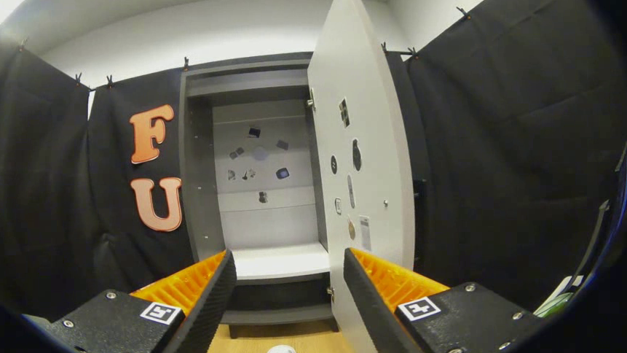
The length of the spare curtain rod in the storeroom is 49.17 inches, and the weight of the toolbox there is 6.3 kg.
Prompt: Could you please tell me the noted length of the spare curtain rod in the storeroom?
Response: The spare curtain rod's noted length is 49.17 inches.

Prompt: Is distance camera to the spot at pixel 457,273 smaller than 50 cm? Write 1 for yes and 0 for no.
Response: 0

Prompt: If I'm looking through this camera, how far away is the point seen at 262,173 (centimeters)?
Response: Maybe 85.4 cm.

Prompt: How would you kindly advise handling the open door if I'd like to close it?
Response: Push the door gently by its free edge so it swings on its hinges, and keep the gripper's fingers clear of the gap.

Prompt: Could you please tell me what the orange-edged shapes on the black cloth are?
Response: They are the large decorative letters F and U.

Prompt: Tell me the distance between the camera and the spot at pixel 408,17. Report lengths in centimeters.
Response: That's 141.3 cm.

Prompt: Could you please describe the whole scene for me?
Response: A tall cabinet stands with its white door swung open, showing a mostly empty interior, and there are stickers on the door and on the back panel. Black cloth hangs on both sides, with two orange-edged letters fixed to the left part. A gripper with black and orange fingers reaches in from the bottom of the view.

